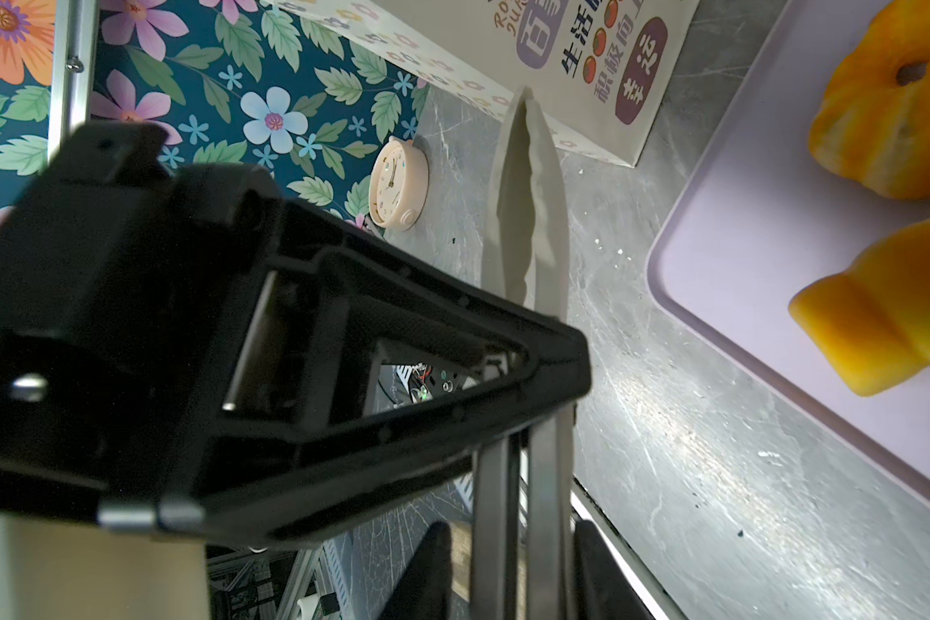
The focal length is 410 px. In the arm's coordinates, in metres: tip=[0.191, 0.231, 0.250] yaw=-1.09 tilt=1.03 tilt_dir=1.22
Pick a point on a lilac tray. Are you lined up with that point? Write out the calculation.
Lilac tray: pixel (770, 225)
Where the gripper would land, going straight down: (503, 541)
Error right in the picture: about 0.006 m
Error up in the picture: about 0.138 m
Picture right, in the arm's axes = (cos(yaw), sin(yaw)) = (cos(-1.09), sin(-1.09)) = (0.462, -0.887)
Picture up, in the arm's axes = (-sin(yaw), cos(yaw)) = (0.887, 0.462)
Move = error right * picture right + error up * picture up = 0.006 * (0.462, -0.887) + 0.138 * (0.887, 0.462) = (0.125, 0.058) m
Target = tip + move = (0.191, 0.231) + (0.125, 0.058) = (0.316, 0.289) m
Length of the move = sqrt(0.125^2 + 0.058^2) = 0.138 m
Lined up (within 0.02 m)? 0.138 >= 0.02, so no
